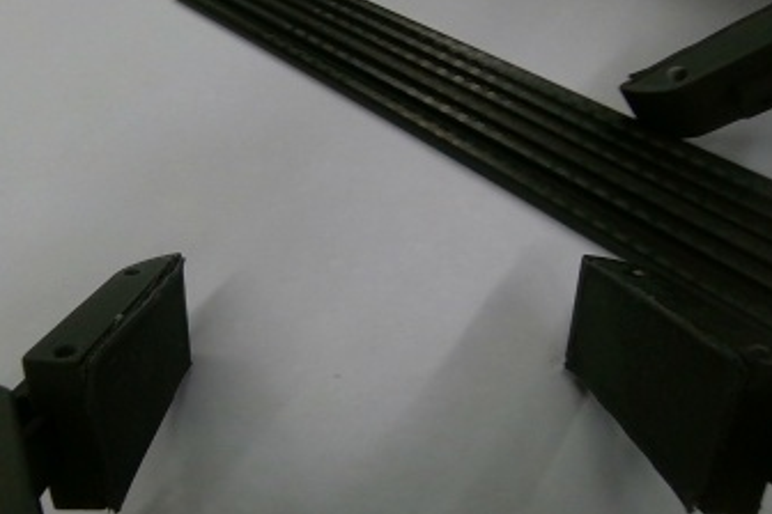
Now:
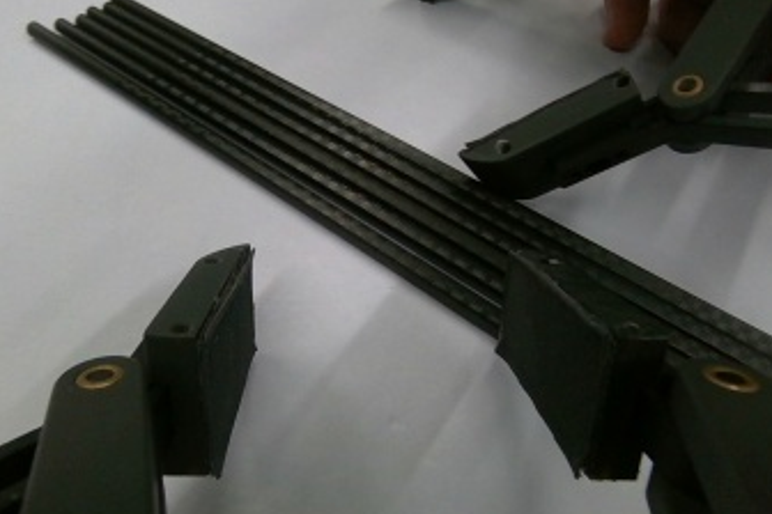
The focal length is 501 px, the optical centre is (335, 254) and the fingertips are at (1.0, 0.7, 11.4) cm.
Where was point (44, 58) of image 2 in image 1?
[186, 15]
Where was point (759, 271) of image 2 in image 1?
out of view
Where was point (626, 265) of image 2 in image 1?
out of view
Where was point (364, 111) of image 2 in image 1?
[506, 54]
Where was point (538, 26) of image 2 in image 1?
out of view
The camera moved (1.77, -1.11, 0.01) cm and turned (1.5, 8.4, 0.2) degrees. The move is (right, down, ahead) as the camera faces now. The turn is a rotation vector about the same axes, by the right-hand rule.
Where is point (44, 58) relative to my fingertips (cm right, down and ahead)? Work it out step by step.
In image 1: (186, 15)
Lens distortion: small
Corrected for the turn = (186, 15) rotated by (-1.5, -8.4, -0.2) degrees = (103, 19)
Disparity in x = 103 - 44 = 59 px
Pixels from centre = 103 - 335 = -232 px
Depth = (focal length × move right - pixels from centre × move ahead) / disparity = (501 × 1.77 - (-232) × 0.01) / 59 = (886.77 - (-2.32)) / 59 = 889.09 / 59 = 15.1 cm
Right of the camera ≈ -8.9 cm
Down from the camera ≈ -6.0 cm
Offset = (right, down, depth) - fingertips = (-8.9, -6.0, 15.1) - (1.0, 0.7, 11.4) = (-9.9, -6.7, 3.7) cm
Between the fingers? no
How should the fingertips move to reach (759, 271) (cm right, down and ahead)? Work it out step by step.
In image 1: out of view, so can't triangulate
Depth by eye ≈ 13.9 cm
Right of the camera = (x - centre x) × depth / focal length = (759 - 335) × 13.9 / 501 = 11.8 cm
Down from the camera = (y - centre y) × depth / focal length = (271 - 254) × 13.9 / 501 = 0.5 cm
Offset = (right, down, depth) - fingertips = (11.8, 0.5, 13.9) - (1.0, 0.7, 11.4) = (10.8, -0.2, 2.5) cm
Between the fingers? no
